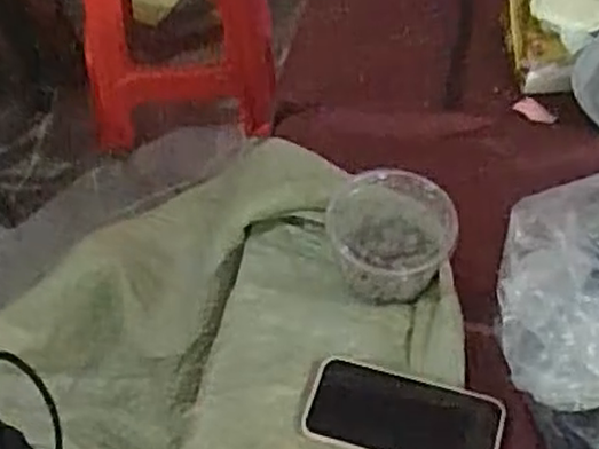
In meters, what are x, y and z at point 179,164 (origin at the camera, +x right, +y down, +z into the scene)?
(-0.224, -0.111, 1.574)

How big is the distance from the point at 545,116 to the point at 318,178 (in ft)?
0.899

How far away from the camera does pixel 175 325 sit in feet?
2.908

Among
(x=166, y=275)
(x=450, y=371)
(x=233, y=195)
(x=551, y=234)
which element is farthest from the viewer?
(x=166, y=275)

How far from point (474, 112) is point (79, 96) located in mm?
986

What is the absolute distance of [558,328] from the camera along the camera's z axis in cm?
60.4

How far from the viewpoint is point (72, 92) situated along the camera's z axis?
1.687 m

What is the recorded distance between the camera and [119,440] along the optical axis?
0.951 metres

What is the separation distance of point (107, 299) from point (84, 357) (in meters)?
0.072

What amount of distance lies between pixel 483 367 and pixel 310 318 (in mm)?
157

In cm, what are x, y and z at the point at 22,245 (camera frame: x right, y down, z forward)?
(-57.1, 4.5, 172.9)

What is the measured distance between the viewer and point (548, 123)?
2.966 feet

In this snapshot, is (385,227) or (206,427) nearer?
(206,427)

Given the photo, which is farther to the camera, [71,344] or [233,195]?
[71,344]

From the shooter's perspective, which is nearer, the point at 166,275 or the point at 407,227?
the point at 407,227

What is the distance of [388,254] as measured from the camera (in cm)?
77.3

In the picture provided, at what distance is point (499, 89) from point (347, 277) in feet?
1.108

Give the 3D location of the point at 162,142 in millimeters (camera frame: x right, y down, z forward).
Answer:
(-265, -156, 1626)

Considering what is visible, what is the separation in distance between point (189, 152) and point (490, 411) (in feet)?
3.248

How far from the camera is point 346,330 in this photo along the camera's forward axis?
74.3 centimetres

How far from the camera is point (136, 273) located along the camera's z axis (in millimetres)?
965

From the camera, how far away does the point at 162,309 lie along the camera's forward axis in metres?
0.919

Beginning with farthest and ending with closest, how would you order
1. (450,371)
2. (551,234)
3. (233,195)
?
1. (233,195)
2. (450,371)
3. (551,234)
